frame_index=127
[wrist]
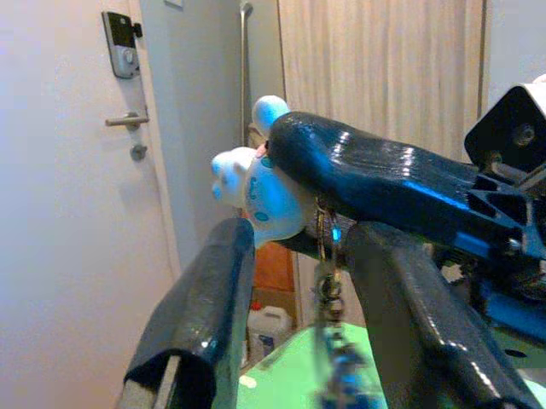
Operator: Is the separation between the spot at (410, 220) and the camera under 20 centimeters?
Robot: Yes
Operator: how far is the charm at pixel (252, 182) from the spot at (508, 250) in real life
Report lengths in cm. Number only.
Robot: 7.8
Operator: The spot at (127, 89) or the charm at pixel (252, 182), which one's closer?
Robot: charm at pixel (252, 182)
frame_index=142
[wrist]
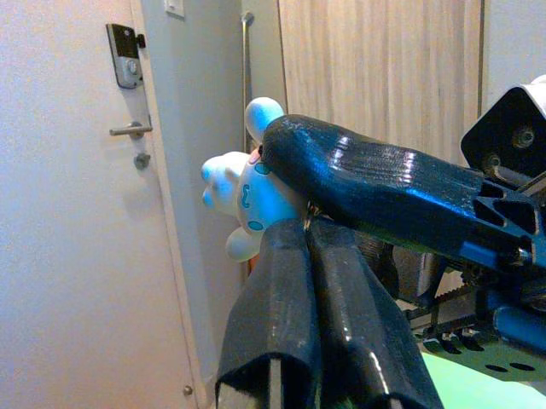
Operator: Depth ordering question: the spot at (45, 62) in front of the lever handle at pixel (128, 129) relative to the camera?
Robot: Yes
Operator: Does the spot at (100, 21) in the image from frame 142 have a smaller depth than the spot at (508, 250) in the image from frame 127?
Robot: No
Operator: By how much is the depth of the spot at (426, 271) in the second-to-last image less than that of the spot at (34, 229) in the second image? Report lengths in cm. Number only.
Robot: 59.1
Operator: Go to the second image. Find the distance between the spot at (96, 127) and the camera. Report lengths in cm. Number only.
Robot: 78.1
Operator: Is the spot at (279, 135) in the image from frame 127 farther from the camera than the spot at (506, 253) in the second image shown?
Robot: Yes
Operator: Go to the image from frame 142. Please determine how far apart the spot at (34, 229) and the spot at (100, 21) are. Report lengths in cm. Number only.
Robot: 48.2
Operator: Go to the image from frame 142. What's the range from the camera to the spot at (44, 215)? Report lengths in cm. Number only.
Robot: 67.6
